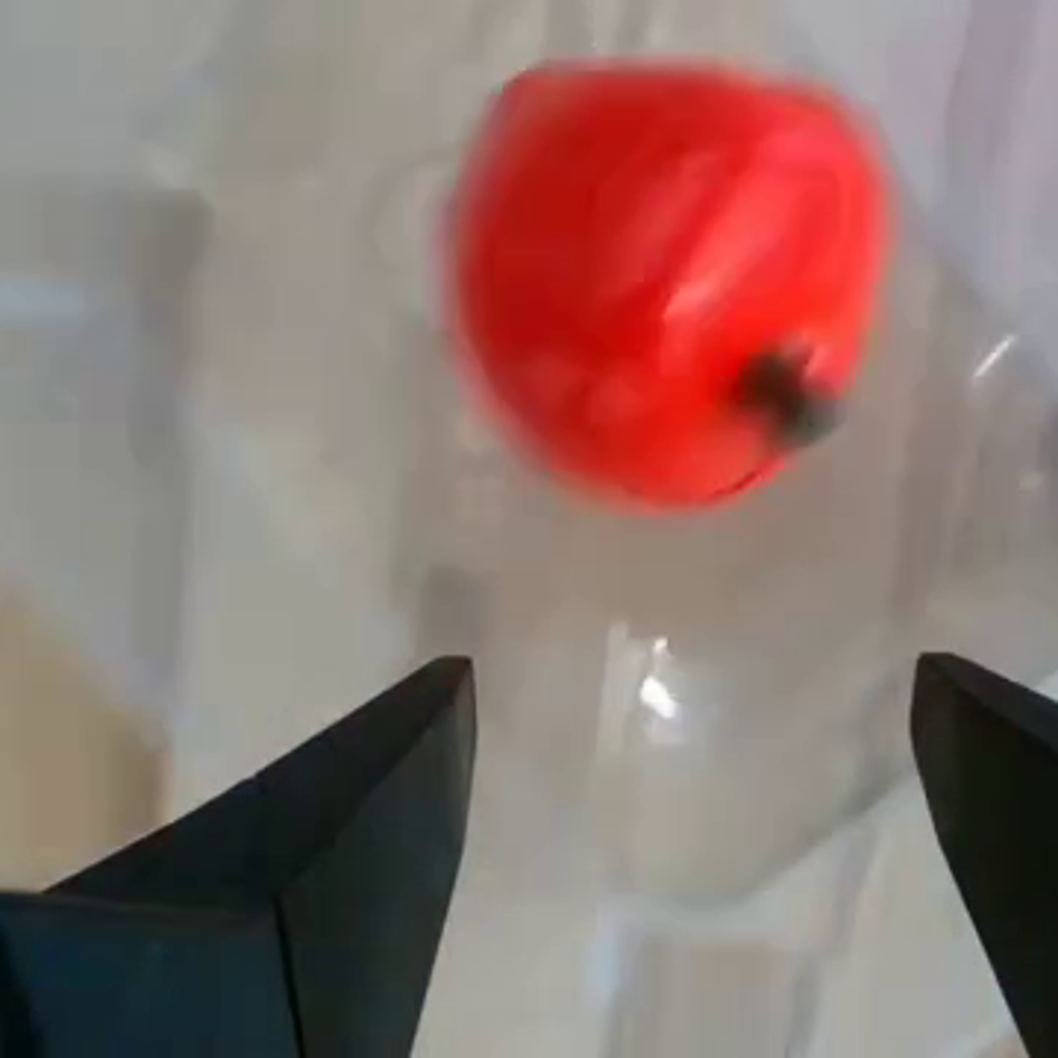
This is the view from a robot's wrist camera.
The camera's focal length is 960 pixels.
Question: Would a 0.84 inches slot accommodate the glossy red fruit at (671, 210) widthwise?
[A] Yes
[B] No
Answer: B

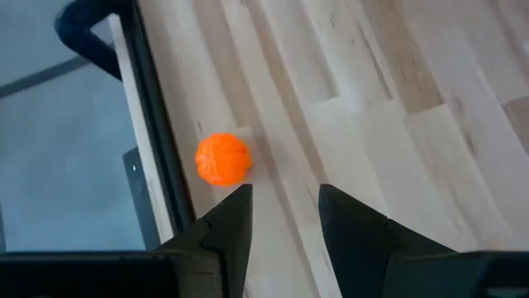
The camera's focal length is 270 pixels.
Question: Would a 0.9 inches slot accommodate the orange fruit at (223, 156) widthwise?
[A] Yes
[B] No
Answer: B

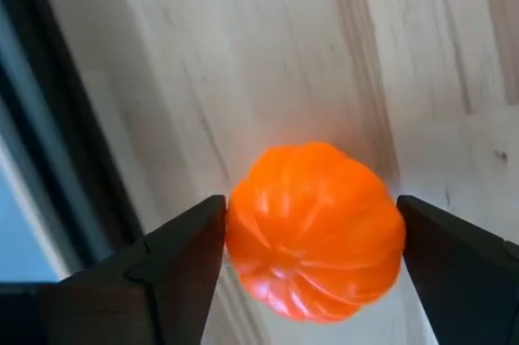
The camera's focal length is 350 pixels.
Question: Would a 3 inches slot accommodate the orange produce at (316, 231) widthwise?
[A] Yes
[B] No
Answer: A

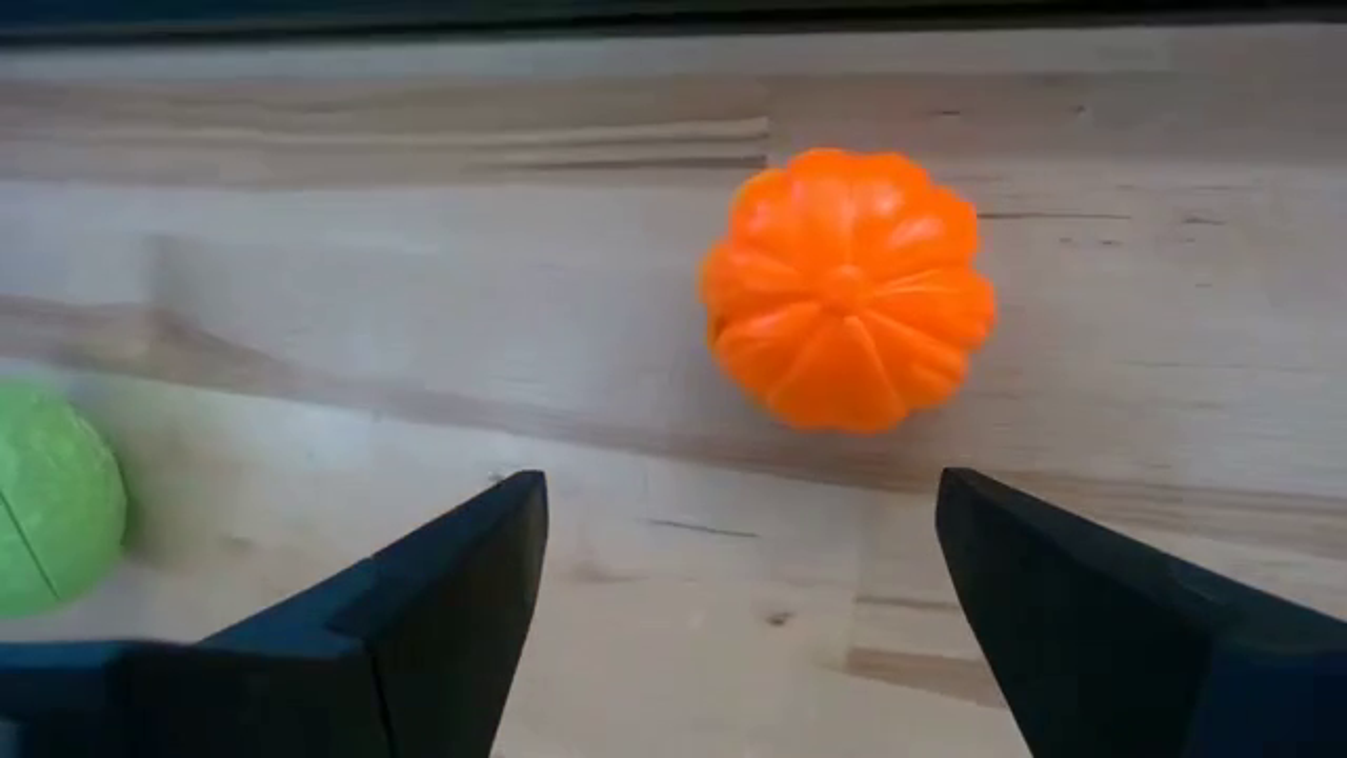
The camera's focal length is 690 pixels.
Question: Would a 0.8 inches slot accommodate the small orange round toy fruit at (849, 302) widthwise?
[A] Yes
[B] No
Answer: B

